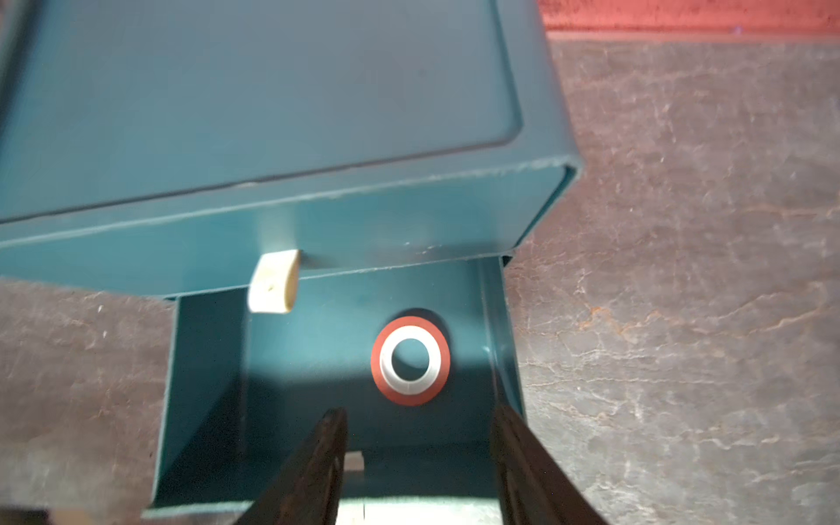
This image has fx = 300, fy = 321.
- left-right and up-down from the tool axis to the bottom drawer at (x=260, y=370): left 0.110m; down 0.073m
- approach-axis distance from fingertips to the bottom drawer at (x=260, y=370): 0.090m
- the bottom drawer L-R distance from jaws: left 0.110m
